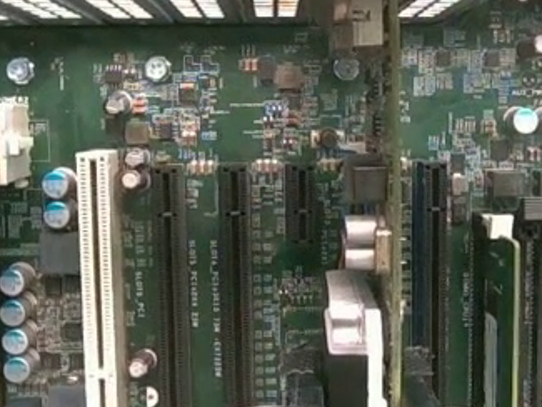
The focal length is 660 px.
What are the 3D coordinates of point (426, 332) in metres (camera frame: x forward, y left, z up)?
(0.211, -0.050, -0.042)

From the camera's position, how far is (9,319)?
20.8cm

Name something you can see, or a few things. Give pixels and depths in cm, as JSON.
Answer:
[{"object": "gpu", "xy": [357, 391], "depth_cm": 12.8}]

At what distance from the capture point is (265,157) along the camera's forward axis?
208 millimetres

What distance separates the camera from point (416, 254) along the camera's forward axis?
20.8 cm

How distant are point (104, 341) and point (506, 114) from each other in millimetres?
143

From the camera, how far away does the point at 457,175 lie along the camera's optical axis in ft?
0.682

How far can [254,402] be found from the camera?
0.218m

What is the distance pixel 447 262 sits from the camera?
21.0 centimetres

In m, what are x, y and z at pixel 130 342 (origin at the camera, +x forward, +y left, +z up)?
(0.215, 0.044, -0.044)

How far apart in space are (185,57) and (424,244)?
0.312ft

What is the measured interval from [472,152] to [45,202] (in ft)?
0.444

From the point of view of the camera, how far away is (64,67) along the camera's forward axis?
20.5 centimetres

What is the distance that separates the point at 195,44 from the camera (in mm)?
204

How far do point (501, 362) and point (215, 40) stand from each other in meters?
0.131
